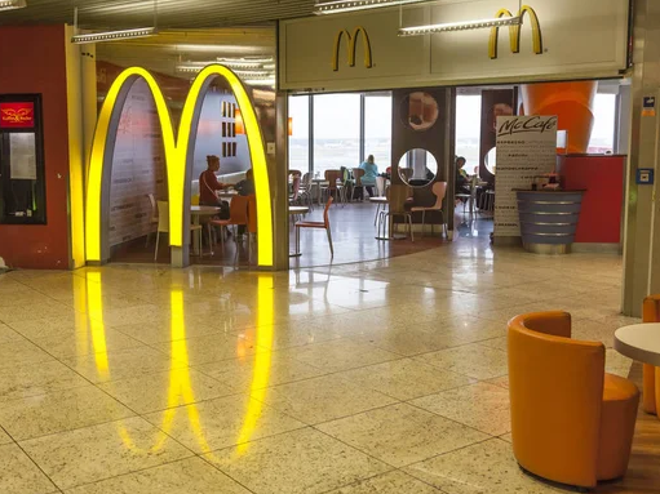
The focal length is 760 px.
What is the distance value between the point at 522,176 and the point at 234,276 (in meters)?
5.04

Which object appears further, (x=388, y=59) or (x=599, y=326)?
(x=388, y=59)

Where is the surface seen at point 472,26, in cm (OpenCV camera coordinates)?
(128, -198, 688)

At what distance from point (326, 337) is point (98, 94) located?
5.15 m

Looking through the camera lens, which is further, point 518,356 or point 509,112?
point 509,112

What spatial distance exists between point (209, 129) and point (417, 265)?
5.85m

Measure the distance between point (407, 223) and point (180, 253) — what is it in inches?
202

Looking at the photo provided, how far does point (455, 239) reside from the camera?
40.9 feet

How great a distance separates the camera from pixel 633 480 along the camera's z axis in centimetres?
351

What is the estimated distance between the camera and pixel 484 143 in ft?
63.1

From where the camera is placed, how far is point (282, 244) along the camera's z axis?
9320mm

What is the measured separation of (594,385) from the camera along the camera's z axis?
130 inches

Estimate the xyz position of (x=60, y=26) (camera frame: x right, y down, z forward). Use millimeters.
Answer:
(-3194, -2614, 8981)

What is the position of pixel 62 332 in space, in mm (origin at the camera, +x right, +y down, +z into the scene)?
(-2198, 701, 6255)

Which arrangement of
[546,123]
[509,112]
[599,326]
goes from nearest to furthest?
[599,326] < [546,123] < [509,112]

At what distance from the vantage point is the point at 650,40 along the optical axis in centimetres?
650

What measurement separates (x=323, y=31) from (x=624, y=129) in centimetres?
1486

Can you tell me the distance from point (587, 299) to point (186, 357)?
4.22 m

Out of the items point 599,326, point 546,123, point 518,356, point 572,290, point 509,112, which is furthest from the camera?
point 509,112

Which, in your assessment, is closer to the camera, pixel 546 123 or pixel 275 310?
pixel 275 310

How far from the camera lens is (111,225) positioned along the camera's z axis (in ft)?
34.0

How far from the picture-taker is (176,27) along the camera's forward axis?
370 inches

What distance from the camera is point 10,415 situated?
4.31 meters
